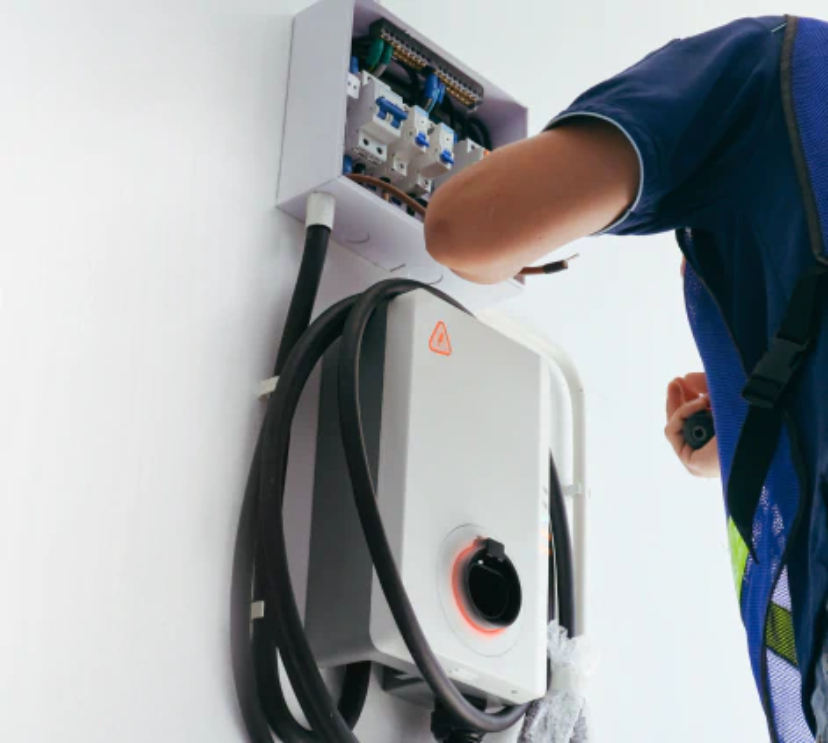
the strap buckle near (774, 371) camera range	4 feet
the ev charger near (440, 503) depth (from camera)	5 feet
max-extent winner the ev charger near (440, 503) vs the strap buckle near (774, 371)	The ev charger
